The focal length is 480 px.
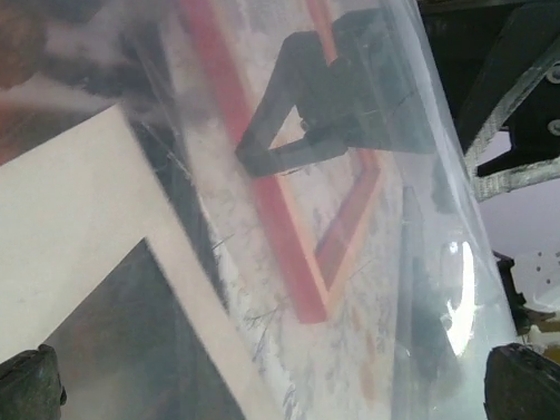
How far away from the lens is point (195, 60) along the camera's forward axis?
27.2 centimetres

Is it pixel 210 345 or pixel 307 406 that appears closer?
pixel 210 345

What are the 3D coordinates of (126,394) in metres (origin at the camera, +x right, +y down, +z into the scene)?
(-0.054, 0.065, 0.168)

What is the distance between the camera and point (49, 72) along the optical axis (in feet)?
0.554

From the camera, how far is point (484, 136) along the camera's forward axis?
158mm

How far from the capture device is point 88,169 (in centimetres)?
17.6

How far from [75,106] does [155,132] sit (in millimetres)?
48

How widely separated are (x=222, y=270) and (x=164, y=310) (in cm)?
5.5

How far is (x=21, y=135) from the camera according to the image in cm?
15.2

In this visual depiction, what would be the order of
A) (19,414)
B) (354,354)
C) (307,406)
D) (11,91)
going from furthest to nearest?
(354,354), (307,406), (11,91), (19,414)

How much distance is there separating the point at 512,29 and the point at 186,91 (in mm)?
158

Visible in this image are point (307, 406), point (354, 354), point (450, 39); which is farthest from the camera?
point (354, 354)

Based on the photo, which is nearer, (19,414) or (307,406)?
(19,414)

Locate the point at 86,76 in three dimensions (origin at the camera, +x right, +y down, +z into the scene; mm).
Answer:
(-77, -53, 186)

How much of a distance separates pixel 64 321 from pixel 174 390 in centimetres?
6.1

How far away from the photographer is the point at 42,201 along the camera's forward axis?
0.154 meters

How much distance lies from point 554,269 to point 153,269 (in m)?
0.513

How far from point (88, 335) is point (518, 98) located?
163mm

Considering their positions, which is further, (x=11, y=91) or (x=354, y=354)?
(x=354, y=354)

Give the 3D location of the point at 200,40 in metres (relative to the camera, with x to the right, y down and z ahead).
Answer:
(-0.047, -0.101, 0.283)

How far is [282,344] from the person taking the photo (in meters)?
0.291

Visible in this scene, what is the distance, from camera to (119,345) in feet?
0.561

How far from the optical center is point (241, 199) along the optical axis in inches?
11.21
